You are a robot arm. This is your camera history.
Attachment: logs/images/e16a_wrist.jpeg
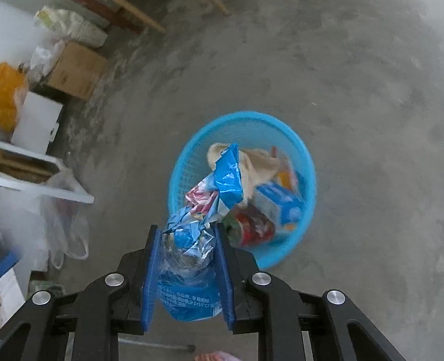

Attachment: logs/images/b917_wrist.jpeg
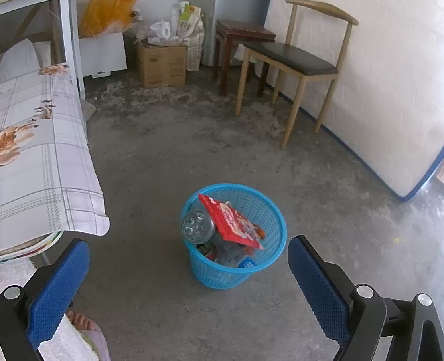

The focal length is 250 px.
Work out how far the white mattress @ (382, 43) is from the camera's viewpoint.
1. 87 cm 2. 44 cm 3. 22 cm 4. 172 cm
1.
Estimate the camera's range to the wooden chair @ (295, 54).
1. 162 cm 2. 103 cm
2.
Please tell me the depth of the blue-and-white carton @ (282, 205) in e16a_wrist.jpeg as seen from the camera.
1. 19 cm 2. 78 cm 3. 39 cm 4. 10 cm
3.
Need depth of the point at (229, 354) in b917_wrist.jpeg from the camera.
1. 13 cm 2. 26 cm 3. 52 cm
3.
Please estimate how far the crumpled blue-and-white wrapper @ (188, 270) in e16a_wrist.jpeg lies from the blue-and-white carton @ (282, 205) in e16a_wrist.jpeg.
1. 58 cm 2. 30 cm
2.
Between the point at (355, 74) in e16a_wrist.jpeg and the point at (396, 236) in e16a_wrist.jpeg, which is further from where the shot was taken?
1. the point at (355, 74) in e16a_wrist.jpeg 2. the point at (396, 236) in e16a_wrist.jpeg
1.
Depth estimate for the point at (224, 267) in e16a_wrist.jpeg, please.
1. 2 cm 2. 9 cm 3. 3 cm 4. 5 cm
2.
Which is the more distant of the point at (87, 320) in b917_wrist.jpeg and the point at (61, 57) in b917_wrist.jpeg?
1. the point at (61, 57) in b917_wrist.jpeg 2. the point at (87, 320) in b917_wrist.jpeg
1.
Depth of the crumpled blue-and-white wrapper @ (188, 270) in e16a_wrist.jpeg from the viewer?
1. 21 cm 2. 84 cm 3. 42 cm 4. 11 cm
4.
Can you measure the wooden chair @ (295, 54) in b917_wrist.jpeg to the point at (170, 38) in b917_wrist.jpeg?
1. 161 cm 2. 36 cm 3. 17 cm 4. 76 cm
4.
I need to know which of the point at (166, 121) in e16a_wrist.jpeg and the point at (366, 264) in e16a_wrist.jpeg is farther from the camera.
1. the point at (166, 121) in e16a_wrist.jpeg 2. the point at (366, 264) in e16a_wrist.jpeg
1.
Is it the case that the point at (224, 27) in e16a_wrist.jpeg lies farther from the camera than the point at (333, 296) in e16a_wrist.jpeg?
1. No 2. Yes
2.
